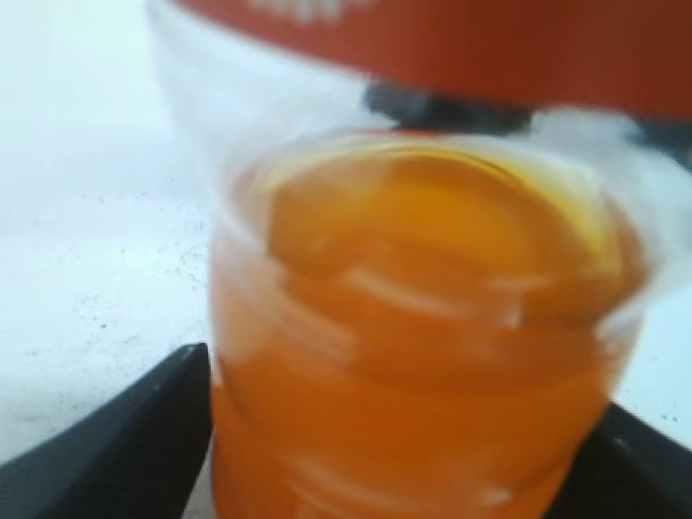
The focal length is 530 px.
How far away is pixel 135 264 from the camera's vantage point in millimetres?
163

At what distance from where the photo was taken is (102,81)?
0.27 meters

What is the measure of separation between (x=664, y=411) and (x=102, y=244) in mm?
167

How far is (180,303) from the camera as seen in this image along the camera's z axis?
151mm

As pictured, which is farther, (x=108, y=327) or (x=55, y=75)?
(x=55, y=75)

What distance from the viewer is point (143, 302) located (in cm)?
15.1

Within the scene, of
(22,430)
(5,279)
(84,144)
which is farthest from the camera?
(84,144)

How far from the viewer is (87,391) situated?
12.9cm

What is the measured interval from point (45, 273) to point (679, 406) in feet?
0.59

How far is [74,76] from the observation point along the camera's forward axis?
27.0cm

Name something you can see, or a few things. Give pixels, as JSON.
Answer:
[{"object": "orange bottle", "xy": [422, 358]}]

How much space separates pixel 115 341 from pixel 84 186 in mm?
81

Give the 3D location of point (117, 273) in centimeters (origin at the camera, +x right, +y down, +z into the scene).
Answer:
(-6.8, 0.9, 16.0)

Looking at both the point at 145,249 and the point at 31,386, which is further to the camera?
the point at 145,249

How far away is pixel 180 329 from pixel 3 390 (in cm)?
4.2

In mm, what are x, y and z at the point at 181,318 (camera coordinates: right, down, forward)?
(-45, 21, 147)

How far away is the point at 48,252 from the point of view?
0.545 feet

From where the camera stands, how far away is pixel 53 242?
0.558 feet
